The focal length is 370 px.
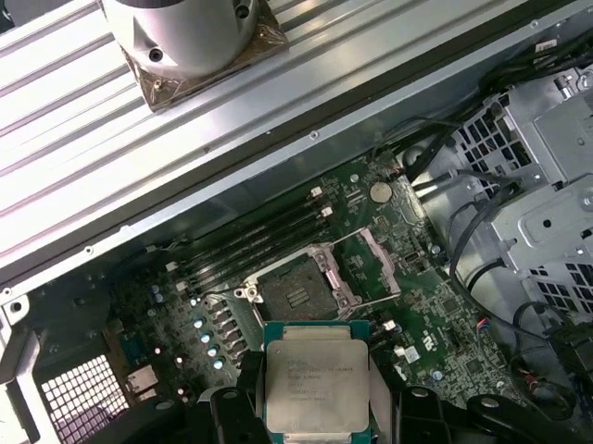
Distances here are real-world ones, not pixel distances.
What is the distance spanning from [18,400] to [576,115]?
41.2cm

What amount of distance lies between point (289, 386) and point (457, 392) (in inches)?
9.82

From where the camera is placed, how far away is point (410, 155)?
365 mm

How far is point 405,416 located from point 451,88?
0.251 meters

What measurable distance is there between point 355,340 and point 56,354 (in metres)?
0.207

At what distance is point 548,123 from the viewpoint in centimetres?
26.6

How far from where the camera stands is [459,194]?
36.0 centimetres

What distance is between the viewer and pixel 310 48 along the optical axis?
0.380 m

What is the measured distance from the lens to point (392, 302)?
0.339 metres

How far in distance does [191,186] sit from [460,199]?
27.0cm

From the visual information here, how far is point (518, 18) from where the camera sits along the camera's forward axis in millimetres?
204

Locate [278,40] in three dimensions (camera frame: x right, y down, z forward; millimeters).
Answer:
(-16, -190, 373)

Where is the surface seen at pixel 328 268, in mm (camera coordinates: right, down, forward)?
(31, 39, 336)

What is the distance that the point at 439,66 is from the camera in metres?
0.202

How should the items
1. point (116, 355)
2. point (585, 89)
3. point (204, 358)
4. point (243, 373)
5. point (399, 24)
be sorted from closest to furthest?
point (243, 373) → point (585, 89) → point (116, 355) → point (204, 358) → point (399, 24)

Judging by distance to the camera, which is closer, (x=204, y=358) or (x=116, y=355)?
(x=116, y=355)

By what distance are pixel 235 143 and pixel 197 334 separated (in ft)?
0.621

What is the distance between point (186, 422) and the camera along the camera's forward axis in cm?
10.5

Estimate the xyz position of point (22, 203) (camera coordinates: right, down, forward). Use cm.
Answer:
(-27.9, -2.4, 37.3)

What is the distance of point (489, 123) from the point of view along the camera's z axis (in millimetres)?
296

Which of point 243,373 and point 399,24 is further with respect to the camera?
point 399,24

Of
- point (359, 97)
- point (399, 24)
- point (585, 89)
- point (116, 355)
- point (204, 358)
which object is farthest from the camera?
point (399, 24)

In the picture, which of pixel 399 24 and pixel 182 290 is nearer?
pixel 182 290
